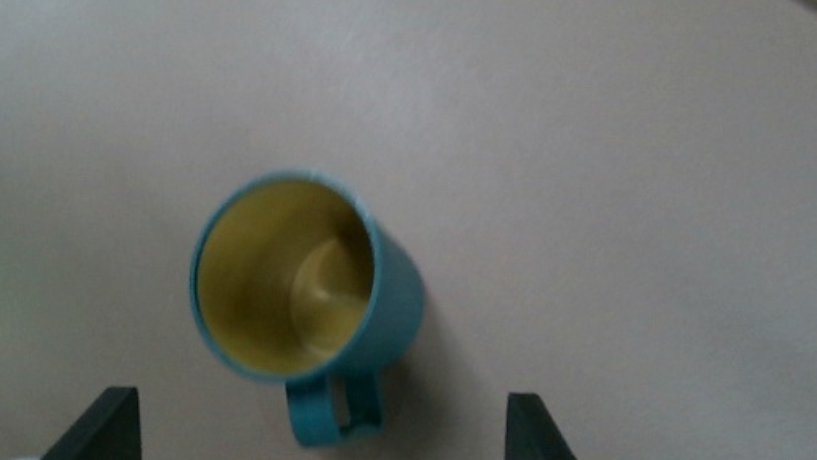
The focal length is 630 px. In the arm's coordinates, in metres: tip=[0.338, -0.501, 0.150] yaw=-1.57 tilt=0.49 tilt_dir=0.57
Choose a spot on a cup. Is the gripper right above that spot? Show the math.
Cup: pixel (306, 299)
Spot straight below the gripper: (432, 409)
Offset right in the picture ≈ -0.067 m
Offset up in the picture ≈ 0.058 m
Picture right, in the arm's axes = (cos(yaw), sin(yaw)) = (cos(-1.57), sin(-1.57)) = (0.001, -1.000)
Picture up, in the arm's axes = (-sin(yaw), cos(yaw)) = (1.000, 0.001)
Move = offset right · picture right + offset up · picture up = -0.067 · (0.001, -1.000) + 0.058 · (1.000, 0.001) = (0.058, 0.067) m
New position = tip + move = (0.338, -0.501) + (0.058, 0.067) = (0.396, -0.434) m
Distance to move = √(0.058² + 0.067²) = 0.089 m
Lined up (within 0.02 m)? 0.089 ≥ 0.02, so no
